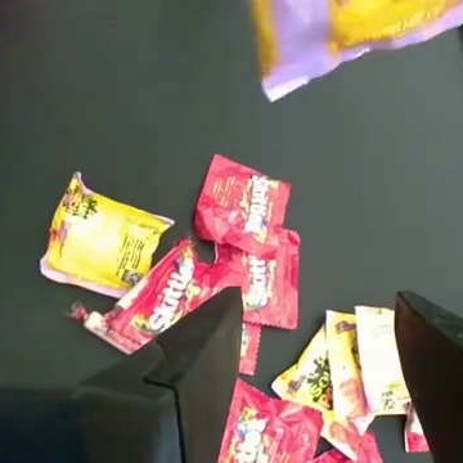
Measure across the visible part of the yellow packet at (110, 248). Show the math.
True size ≈ 7.0 cm
Edge pixels: (53, 219), (148, 268)
Apparent size = sqrt((148 - 53)^2 + (268 - 219)^2) = 107 px
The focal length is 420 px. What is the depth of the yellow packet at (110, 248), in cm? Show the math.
Depth = focal length * true size / apparent size = 420 * 7.0 / 107 = 27.5 cm
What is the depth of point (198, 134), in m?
0.360
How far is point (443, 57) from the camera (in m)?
0.544
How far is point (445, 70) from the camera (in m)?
0.535
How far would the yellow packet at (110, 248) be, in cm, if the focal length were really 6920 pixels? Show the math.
Depth = focal length * true size / apparent size = 6920 * 7.0 / 107 = 452.7 cm
